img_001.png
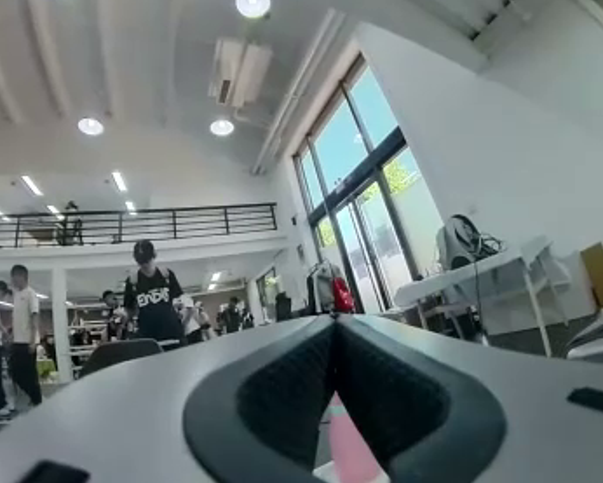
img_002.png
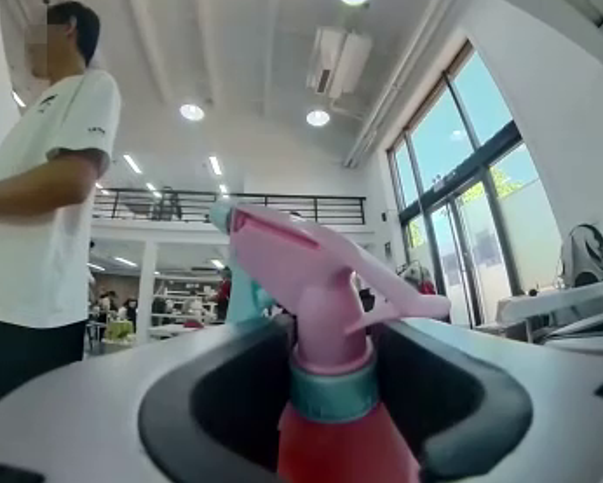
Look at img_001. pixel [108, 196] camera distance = 5.72 metres.
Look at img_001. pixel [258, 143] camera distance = 7.26 metres.
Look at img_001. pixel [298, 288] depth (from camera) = 6.44 metres.
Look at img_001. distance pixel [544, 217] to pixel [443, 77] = 1.79 metres.
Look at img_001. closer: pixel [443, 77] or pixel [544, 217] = Pixel [544, 217].
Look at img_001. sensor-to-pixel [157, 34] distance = 3.90 metres.
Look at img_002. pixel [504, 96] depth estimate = 2.25 metres.
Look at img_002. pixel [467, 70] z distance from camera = 3.07 metres.
